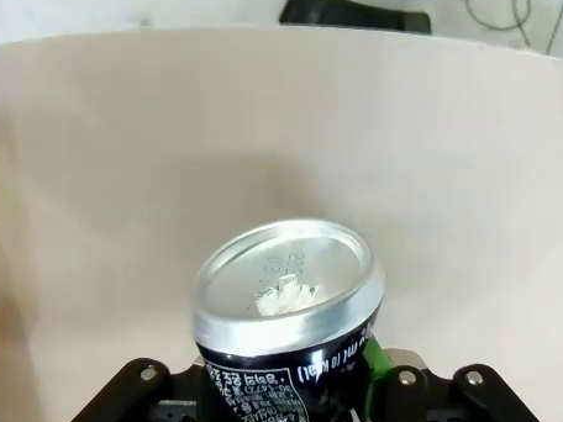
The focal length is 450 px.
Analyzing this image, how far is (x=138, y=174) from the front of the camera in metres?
0.124

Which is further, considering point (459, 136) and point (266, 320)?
point (459, 136)

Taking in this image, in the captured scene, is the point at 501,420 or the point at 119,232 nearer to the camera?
the point at 501,420

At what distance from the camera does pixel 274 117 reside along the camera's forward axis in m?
0.130

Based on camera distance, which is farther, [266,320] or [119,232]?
[119,232]

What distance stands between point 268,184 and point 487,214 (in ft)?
0.291

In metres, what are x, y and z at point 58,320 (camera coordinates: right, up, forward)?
(-0.074, -0.036, 0.134)

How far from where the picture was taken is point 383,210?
0.497 feet

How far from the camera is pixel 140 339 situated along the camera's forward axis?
0.145 metres

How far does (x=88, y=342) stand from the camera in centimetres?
14.0

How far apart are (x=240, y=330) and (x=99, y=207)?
6.0 centimetres

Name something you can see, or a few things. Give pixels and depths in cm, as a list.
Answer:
- silver can [289, 307]: 10.4 cm

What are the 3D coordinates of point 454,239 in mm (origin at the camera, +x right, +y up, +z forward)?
(67, -11, 164)

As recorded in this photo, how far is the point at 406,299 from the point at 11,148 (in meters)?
0.149

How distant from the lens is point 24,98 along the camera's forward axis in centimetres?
10.7

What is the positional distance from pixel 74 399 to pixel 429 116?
0.164 m

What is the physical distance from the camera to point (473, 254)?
0.555 ft

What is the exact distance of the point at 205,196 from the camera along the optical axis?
13.3 centimetres
